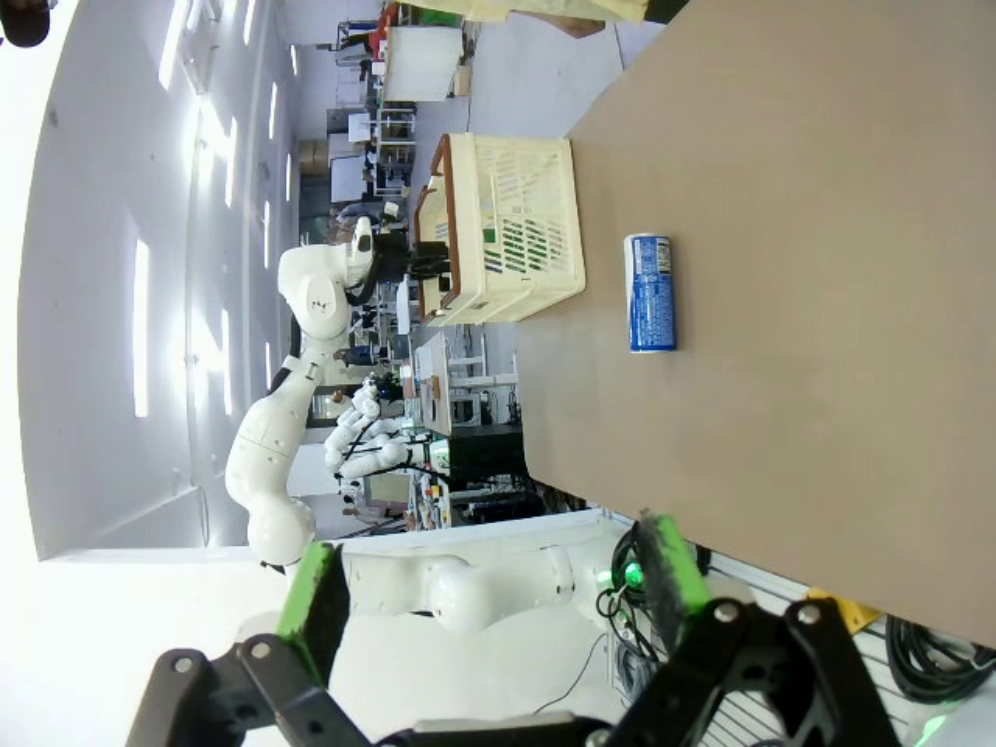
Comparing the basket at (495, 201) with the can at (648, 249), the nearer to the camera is the can.
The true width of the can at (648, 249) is 5.1 cm.
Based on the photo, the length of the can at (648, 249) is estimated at 13.0 cm.
